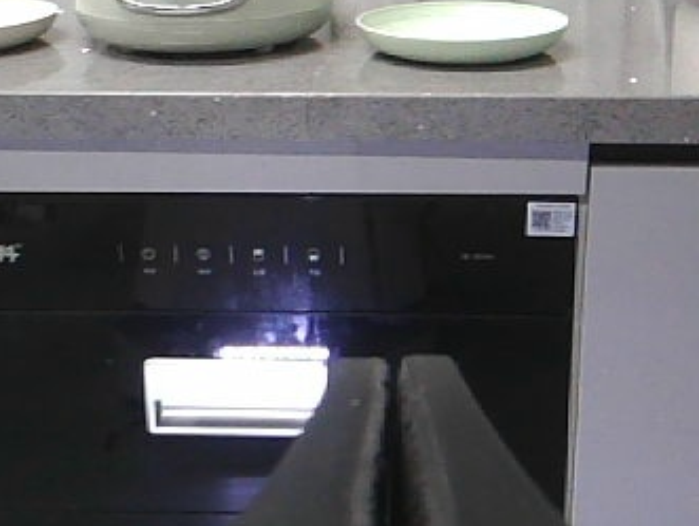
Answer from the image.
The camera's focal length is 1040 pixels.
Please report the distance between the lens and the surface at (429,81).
Estimated at 88.5 cm.
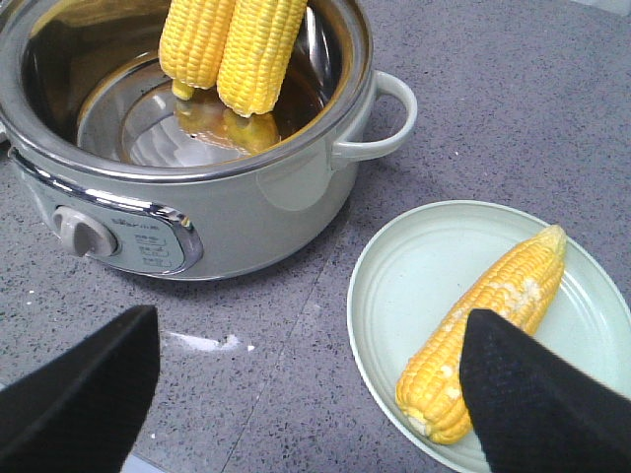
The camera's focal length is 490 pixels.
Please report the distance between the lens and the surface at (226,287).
Estimated at 36.6 cm.
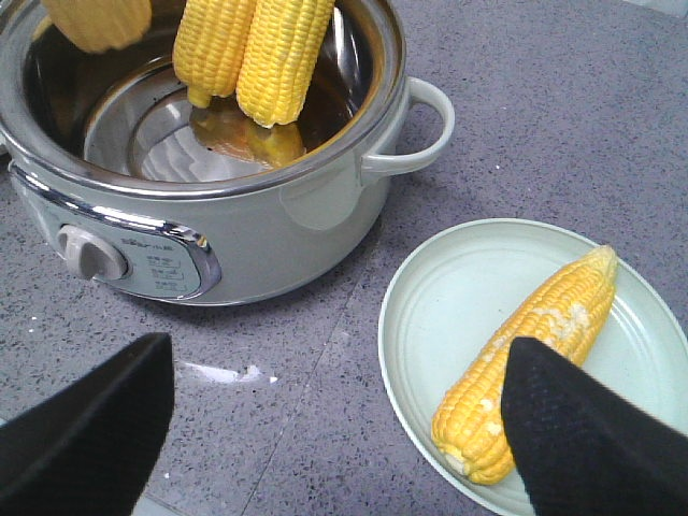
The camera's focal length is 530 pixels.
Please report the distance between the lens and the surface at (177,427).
Estimated at 32.3 cm.
